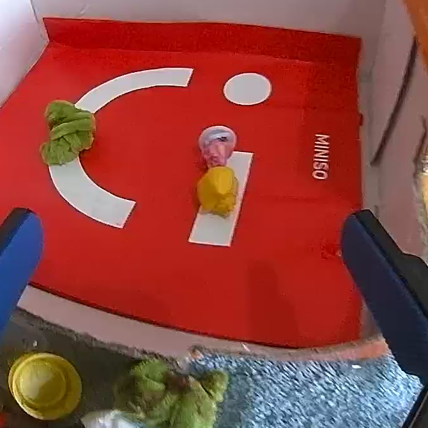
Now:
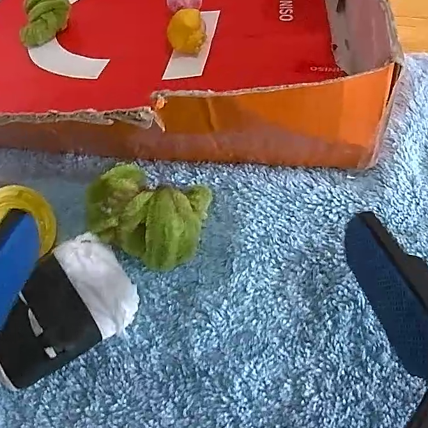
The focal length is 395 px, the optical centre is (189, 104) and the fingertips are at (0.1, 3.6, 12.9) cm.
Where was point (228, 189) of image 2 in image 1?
[243, 374]
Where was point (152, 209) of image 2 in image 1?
[177, 412]
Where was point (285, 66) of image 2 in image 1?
[314, 243]
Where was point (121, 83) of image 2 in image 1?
[147, 236]
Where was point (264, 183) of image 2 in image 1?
[277, 372]
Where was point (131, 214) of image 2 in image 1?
[157, 413]
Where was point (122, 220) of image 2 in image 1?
[149, 415]
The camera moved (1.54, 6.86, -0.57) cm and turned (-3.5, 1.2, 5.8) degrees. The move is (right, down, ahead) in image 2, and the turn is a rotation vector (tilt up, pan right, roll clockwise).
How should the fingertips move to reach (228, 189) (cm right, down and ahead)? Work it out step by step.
Match in image 1: (243, 374)
Lens distortion: too large to triangulate
Estimated depth ~ 15.0 cm
Right of the camera = (x - centre x) * depth / focal length = (228 - 189) * 15.0 / 395 = 1.5 cm
Down from the camera = (y - centre y) * depth / focal length = (189 - 104) * 15.0 / 395 = 3.2 cm
From the fingertips = (right, down, depth) - fingertips = (1.5, 3.2, 15.0) - (0.1, 3.6, 12.9) = (1.4, -0.4, 2.1) cm
Would closing now pinch that exact spot? no
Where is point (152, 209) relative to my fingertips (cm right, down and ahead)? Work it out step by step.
Match in image 1: (177, 412)
Lens distortion: too large to triangulate
Estimated depth ~ 11.9 cm
Right of the camera ~ -1.2 cm
Down from the camera ~ 3.3 cm
From the fingertips = (right, down, depth) - fingertips = (-1.2, 3.3, 11.9) - (0.1, 3.6, 12.9) = (-1.3, -0.3, -1.0) cm
Would closing now pinch that exact spot? yes
